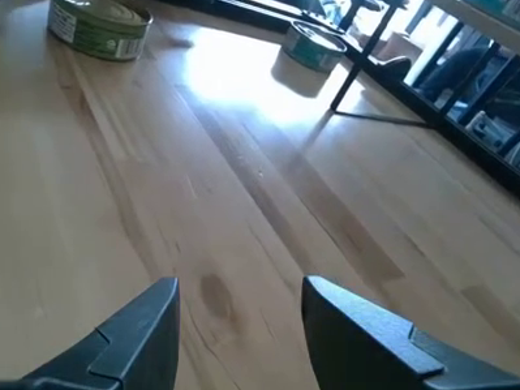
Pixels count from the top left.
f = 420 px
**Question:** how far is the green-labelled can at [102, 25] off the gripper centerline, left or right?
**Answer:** 9.6 cm left

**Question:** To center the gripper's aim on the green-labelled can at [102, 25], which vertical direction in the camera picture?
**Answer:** up

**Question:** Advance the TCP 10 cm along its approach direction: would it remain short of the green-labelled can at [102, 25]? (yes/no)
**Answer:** yes

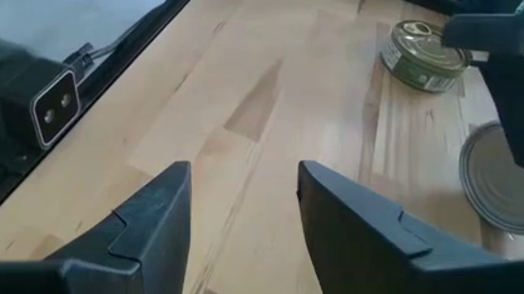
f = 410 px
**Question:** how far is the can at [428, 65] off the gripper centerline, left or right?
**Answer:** 20.2 cm right

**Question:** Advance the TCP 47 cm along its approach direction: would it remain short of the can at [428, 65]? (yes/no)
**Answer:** no

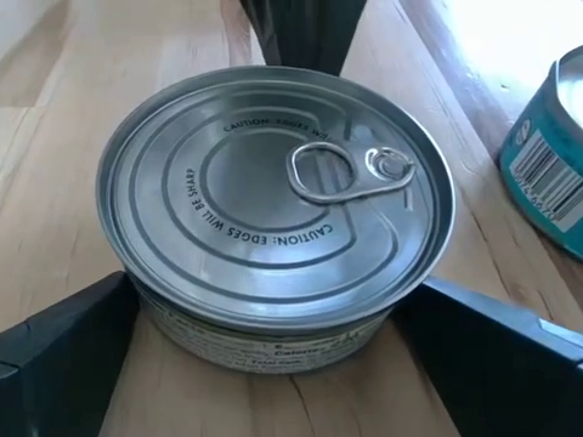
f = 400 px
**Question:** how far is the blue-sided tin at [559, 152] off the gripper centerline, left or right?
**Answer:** 8.2 cm right

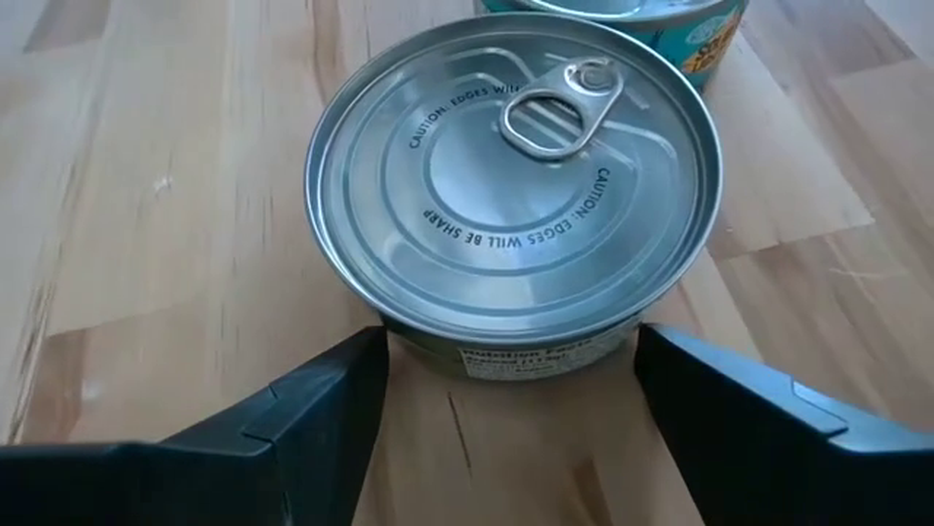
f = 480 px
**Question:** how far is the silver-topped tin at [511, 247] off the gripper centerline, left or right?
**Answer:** 0.4 cm left

